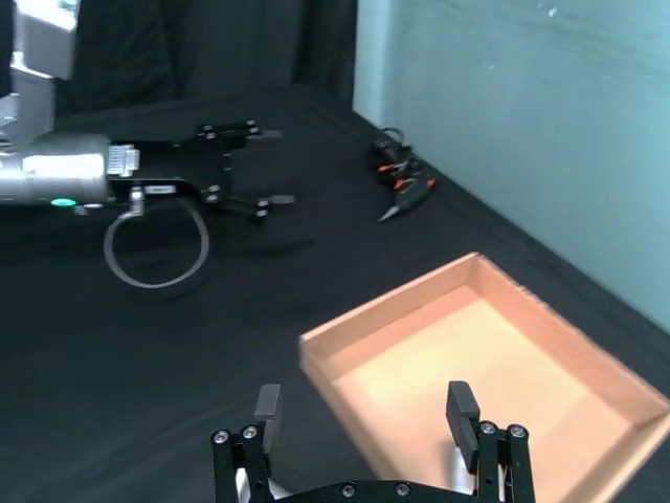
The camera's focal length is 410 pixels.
Guess how far the dark curtain seen at [210, 47] is from the lens. No need to be exact. Write numbers in words.
seventy-eight centimetres
Range to point [635, 478]? No need to be exact. Write numbers in words.
thirty centimetres
How far is point [61, 161] from me, looking through this camera? No need to be exact. Write numbers in words.
thirty-one centimetres
Is point [464, 80] or is point [485, 270] the farther one from the camera?
point [464, 80]
In this picture, how far from the camera is point [99, 74]? No need to be exact. Write numbers in words.
seventy-one centimetres
What depth would a depth sensor at the camera report for point [572, 204]? No need to be exact. Write numbers in words.
seventy-three centimetres
Depth reading at point [605, 219]? No need to be exact. Write numbers in words.
sixty-nine centimetres
